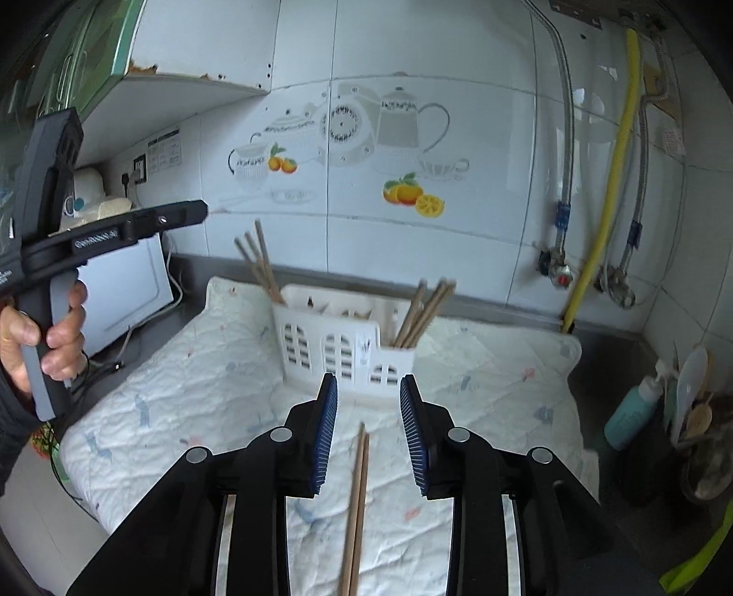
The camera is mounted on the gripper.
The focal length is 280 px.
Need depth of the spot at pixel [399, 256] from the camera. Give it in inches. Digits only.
18.7
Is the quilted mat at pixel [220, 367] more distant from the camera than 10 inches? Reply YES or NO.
YES.
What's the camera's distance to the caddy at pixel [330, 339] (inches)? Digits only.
13.8
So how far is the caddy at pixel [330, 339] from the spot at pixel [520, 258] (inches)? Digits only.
12.8
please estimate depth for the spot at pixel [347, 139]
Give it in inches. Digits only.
15.8
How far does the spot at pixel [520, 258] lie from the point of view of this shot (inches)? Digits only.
16.0
